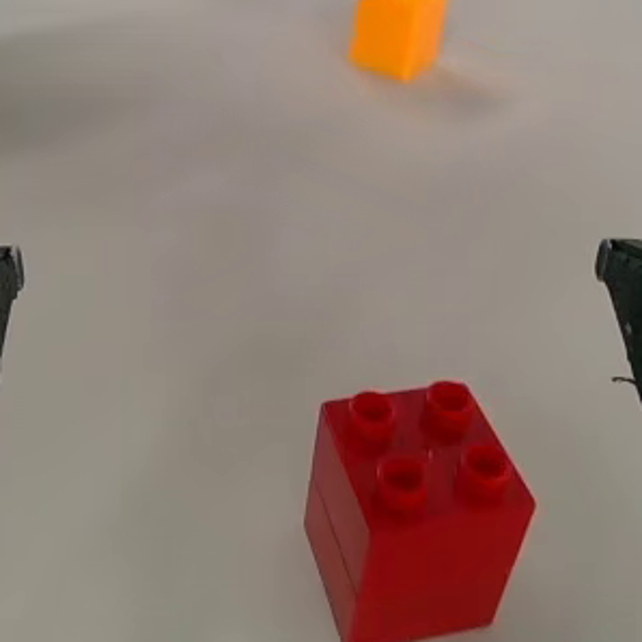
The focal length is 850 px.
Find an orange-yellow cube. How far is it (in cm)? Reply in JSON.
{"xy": [401, 11], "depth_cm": 37.3}
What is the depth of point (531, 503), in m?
0.148
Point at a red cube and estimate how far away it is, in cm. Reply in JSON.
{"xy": [421, 505], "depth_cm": 14.5}
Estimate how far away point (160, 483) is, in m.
0.192
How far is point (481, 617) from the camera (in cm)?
16.5
